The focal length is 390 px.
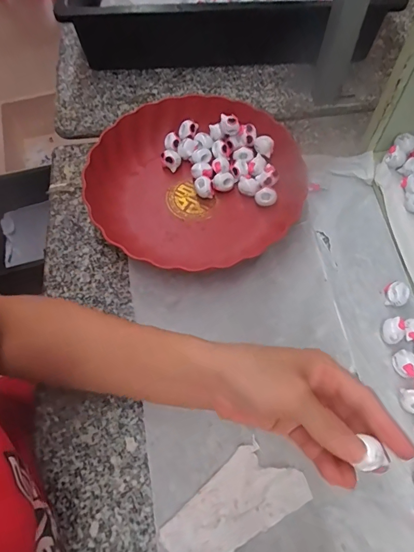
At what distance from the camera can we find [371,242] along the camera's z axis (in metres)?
0.447

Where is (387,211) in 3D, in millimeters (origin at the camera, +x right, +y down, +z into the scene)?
(209, -74, 447)

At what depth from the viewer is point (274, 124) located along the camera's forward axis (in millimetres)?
459

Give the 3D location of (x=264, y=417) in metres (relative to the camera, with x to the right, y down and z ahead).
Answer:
(0.040, 0.098, 0.267)

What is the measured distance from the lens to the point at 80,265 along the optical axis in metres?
0.442

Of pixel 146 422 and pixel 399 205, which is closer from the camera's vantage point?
pixel 146 422

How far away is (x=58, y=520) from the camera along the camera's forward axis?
32.9cm

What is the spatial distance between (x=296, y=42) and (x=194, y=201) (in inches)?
11.13

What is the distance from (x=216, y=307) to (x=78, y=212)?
0.210 m

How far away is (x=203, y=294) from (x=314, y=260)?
0.426ft

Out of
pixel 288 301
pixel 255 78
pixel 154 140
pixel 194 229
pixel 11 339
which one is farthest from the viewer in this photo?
pixel 255 78

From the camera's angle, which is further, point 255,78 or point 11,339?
point 255,78

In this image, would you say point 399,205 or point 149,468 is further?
point 399,205

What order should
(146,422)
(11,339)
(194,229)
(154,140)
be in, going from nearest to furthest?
1. (11,339)
2. (146,422)
3. (194,229)
4. (154,140)

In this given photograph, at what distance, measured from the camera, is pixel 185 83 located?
569 mm

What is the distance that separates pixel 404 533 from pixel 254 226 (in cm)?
31.7

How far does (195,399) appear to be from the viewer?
0.279m

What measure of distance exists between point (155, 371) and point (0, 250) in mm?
1267

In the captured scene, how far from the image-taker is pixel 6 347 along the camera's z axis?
32.3cm

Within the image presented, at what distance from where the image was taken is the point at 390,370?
378mm

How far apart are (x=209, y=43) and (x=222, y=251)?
328 millimetres

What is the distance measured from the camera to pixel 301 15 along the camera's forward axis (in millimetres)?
504

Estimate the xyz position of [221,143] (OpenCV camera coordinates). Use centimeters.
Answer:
(1.9, -16.8, 49.1)
